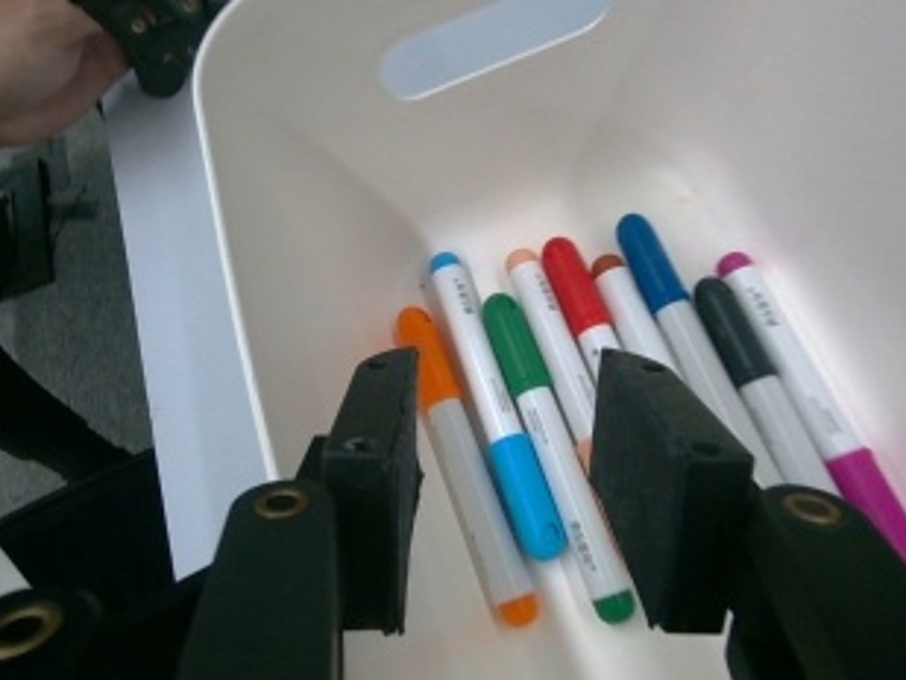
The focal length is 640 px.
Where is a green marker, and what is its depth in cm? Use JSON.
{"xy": [526, 373], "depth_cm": 25.3}
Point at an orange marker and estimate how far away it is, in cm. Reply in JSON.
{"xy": [473, 496], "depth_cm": 24.1}
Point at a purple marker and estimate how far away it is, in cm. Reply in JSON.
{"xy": [854, 467], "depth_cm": 22.1}
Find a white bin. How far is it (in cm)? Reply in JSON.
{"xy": [822, 136], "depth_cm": 21.2}
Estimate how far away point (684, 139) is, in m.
0.270
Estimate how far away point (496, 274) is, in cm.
28.7
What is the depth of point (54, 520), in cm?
40.3
